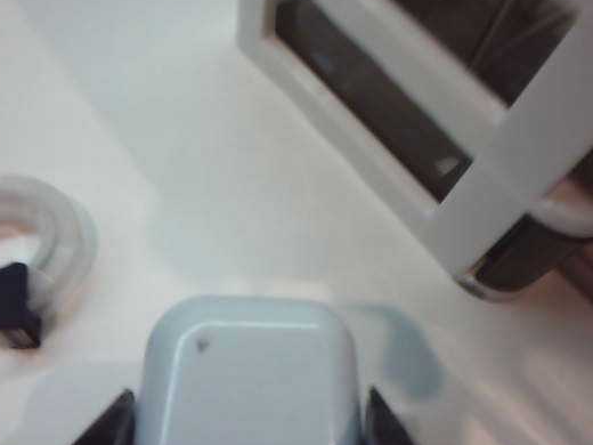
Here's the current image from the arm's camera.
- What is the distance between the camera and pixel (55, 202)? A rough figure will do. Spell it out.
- seventeen centimetres
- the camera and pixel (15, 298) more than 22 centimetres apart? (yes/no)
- no
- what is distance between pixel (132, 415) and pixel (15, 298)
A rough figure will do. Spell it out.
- eight centimetres
